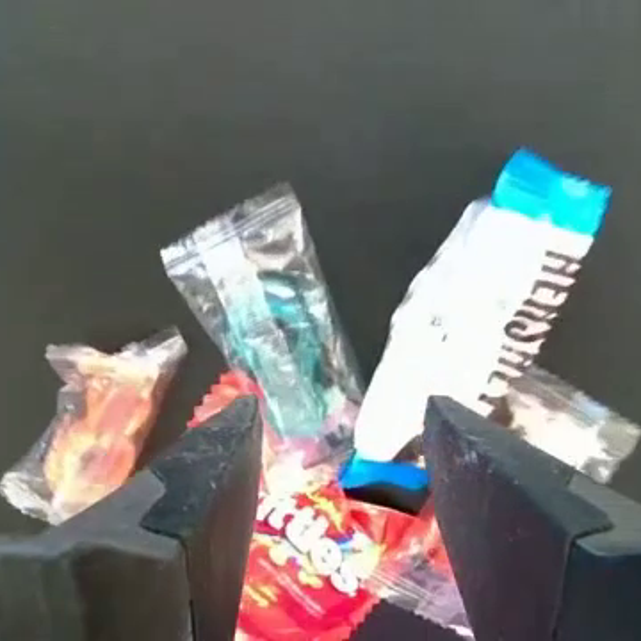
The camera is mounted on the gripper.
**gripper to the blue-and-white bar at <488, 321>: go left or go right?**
right

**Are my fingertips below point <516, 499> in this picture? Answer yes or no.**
no

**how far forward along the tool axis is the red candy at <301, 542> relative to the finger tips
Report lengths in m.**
0.043m

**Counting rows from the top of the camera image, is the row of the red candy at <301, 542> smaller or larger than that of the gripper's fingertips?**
larger

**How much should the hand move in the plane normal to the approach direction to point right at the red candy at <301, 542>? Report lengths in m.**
0.009m to the left, then 0.064m down

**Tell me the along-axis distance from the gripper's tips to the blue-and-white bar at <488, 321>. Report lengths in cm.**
3.7cm

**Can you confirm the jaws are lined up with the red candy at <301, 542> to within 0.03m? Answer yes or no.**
no

